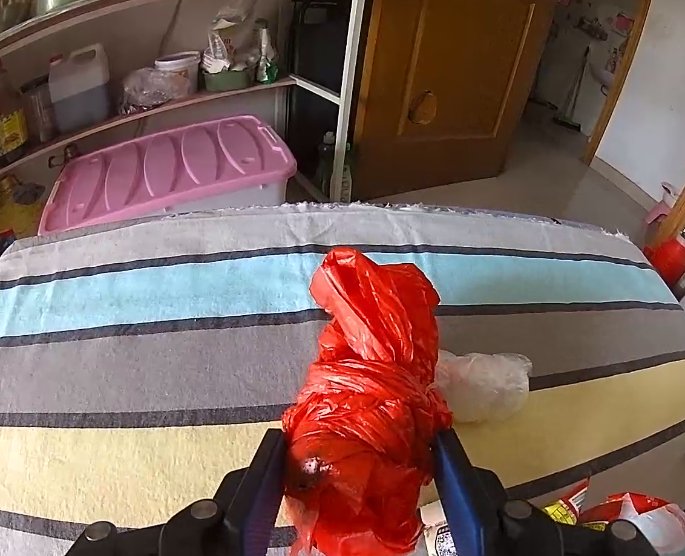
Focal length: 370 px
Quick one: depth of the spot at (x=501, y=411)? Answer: 5.6 inches
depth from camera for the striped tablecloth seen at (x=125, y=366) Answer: 6.1 inches
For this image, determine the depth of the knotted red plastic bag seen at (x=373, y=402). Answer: 4.0 inches
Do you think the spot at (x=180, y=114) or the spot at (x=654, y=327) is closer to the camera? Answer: the spot at (x=654, y=327)
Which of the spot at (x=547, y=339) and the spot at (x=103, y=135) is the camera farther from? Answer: the spot at (x=103, y=135)
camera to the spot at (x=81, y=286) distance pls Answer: 7.4 inches
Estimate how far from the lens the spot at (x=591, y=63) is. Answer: 98.0 inches
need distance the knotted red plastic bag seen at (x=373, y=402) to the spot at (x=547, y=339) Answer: 5.5 inches
